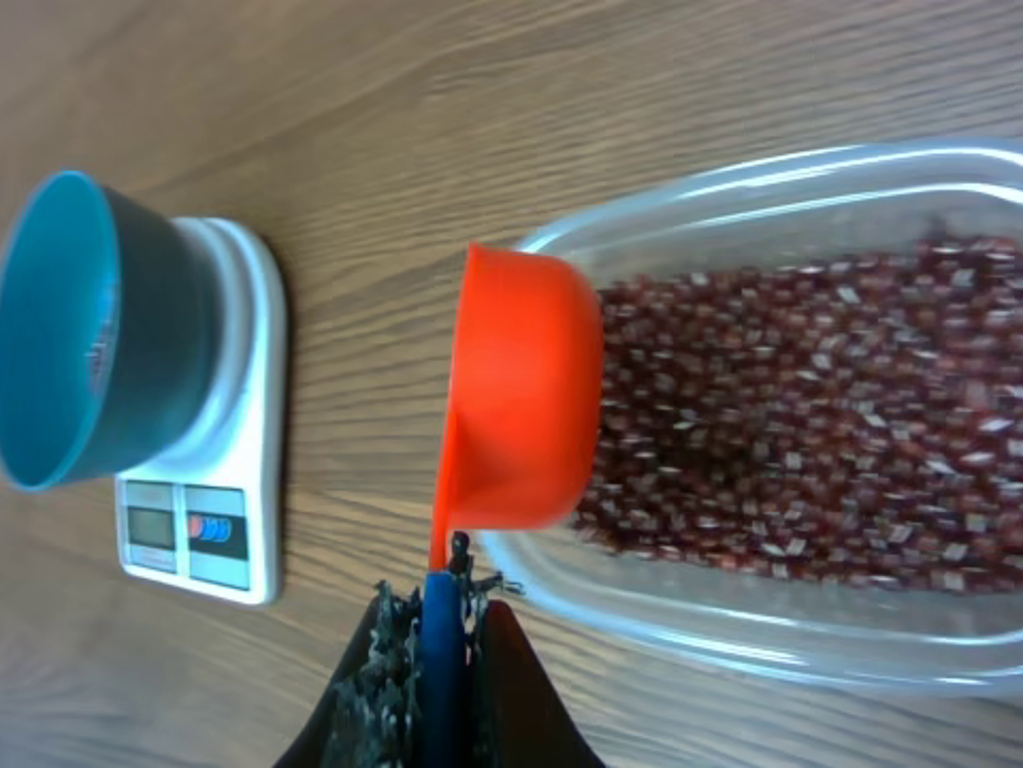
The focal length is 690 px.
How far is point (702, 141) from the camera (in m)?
0.26
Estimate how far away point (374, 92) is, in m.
0.37
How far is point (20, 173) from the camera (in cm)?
70.6
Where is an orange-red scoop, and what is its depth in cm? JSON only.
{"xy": [518, 440], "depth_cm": 12.7}
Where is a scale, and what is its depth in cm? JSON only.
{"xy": [197, 500], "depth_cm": 39.7}
